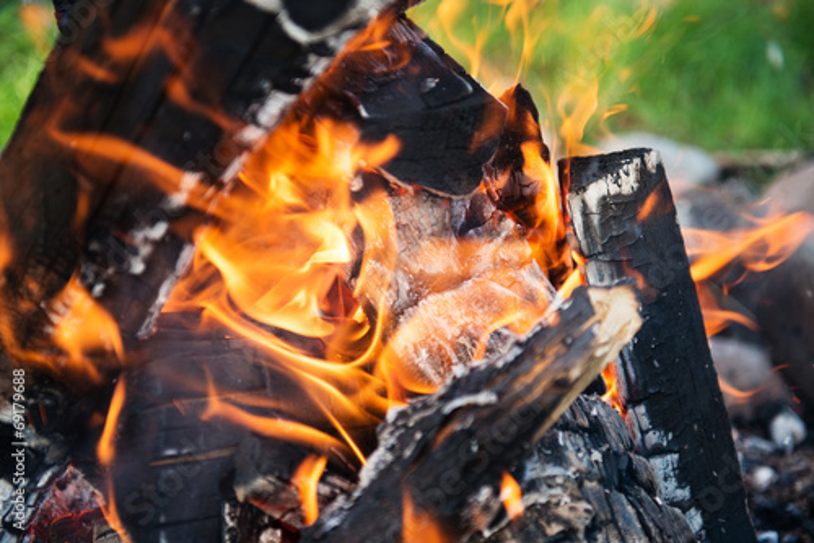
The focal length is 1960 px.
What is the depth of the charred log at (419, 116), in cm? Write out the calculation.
Edge pixels: (342, 59), (481, 183)
Actual size ≈ 11.4 cm
Size in pixels = √((481 - 342)² + (183 - 59)²) = 186 px
Depth = focal length × actual size / size in pixels = 1960 × 11.4 / 186 = 120.1 cm
